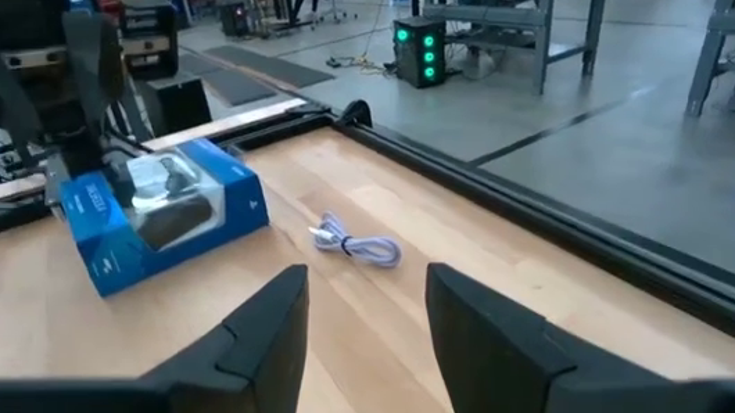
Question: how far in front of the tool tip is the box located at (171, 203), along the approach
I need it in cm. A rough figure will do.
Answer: 33 centimeters

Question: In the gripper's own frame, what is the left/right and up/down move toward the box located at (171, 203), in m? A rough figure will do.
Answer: left 0.17 meters, down 0.10 meters

